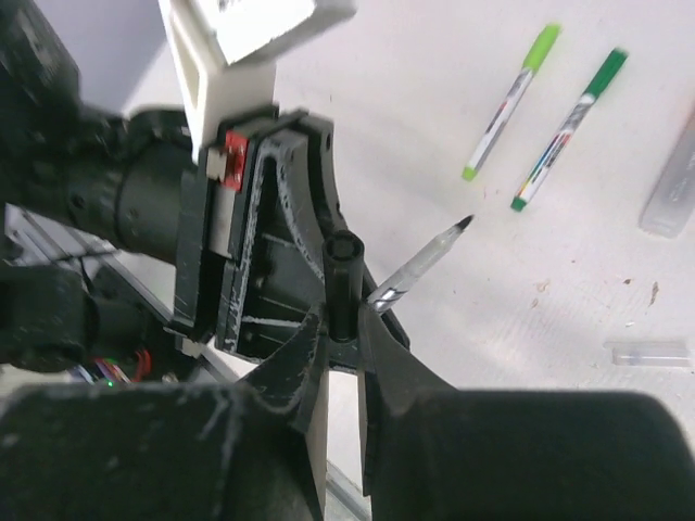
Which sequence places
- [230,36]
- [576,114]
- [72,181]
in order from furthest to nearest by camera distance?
[576,114]
[72,181]
[230,36]

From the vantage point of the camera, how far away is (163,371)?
417 mm

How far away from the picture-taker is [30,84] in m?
0.140

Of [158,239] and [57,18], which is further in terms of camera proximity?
[57,18]

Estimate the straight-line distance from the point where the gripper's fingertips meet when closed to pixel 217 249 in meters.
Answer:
0.056

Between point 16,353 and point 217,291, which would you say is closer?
point 217,291

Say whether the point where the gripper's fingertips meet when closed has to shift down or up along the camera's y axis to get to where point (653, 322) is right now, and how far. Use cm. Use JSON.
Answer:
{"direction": "down", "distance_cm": 2.1}

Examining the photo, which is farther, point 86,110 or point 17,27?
point 86,110

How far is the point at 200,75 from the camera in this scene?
0.127 m

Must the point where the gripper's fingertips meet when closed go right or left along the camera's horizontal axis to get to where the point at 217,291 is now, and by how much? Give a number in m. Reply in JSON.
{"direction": "left", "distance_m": 0.055}

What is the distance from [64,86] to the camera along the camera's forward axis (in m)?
0.152

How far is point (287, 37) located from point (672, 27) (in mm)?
331

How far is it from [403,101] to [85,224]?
0.965 feet

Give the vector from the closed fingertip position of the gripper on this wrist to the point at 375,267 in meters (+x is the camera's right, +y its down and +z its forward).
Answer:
(0.023, -0.014, 0.209)

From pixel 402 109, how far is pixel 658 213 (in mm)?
218

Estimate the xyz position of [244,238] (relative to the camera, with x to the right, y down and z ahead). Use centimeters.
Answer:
(-3.9, -0.9, 15.9)

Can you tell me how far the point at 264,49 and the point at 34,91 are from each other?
0.083 meters

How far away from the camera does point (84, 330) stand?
1.172ft

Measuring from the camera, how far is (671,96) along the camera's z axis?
29.8 cm

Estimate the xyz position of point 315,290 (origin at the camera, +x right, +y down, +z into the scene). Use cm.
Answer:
(-1.4, 1.1, 17.8)

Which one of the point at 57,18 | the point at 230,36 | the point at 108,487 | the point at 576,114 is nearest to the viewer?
the point at 108,487

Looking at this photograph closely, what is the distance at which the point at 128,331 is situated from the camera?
0.412 meters

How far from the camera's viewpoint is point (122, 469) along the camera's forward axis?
0.030 m

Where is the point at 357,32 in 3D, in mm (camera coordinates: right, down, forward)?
(9, -236, 427)

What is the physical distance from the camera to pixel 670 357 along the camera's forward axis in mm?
263

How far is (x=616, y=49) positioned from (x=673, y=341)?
0.215 m

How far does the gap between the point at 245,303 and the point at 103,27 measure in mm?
587
